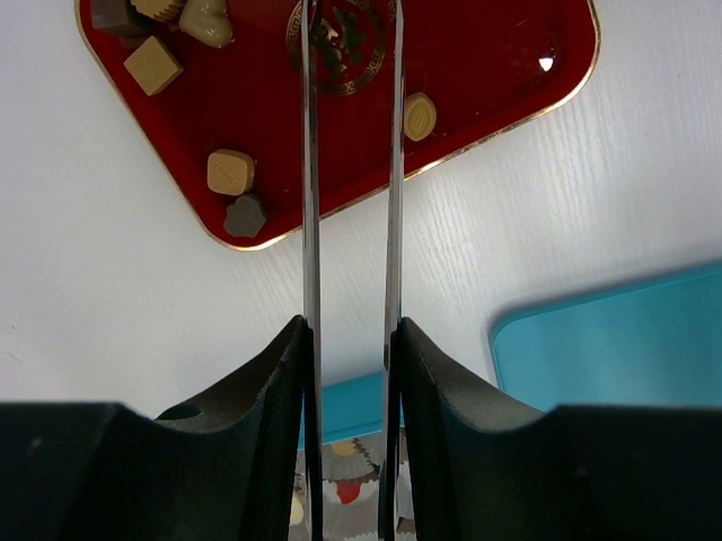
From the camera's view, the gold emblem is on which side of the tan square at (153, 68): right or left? right
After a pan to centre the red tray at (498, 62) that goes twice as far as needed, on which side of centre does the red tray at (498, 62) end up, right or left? left
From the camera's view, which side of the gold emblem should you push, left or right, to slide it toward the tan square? right
